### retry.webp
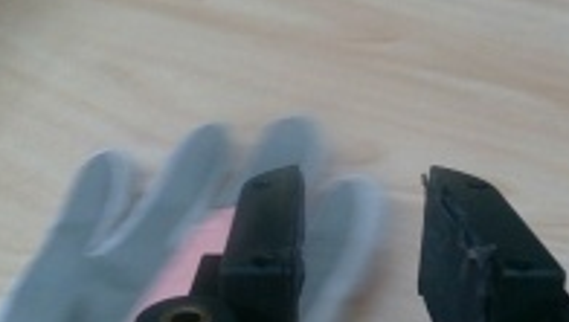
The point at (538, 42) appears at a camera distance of 28cm.
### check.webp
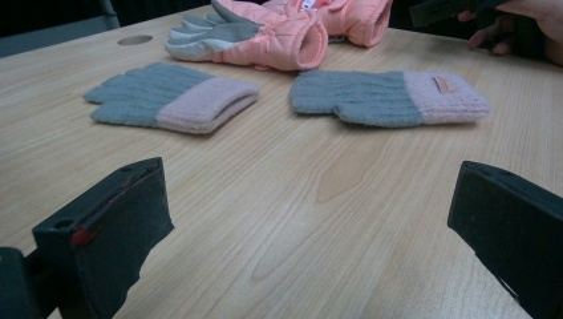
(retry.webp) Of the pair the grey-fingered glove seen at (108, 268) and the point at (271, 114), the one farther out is the point at (271, 114).
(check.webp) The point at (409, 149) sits 21cm from the camera.
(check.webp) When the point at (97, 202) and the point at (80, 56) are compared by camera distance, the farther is the point at (80, 56).
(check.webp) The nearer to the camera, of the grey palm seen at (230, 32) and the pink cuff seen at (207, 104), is the pink cuff.
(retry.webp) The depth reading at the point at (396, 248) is 23cm.
